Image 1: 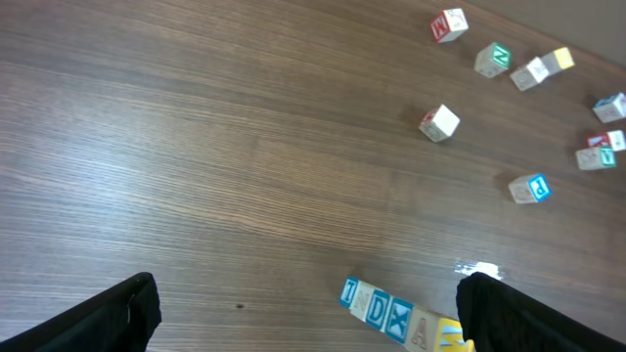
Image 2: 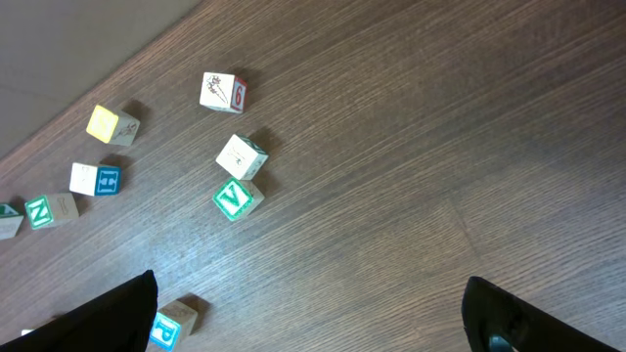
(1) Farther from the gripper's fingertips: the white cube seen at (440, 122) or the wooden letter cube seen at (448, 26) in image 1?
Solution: the wooden letter cube
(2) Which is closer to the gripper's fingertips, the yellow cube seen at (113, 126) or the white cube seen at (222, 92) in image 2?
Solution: the white cube
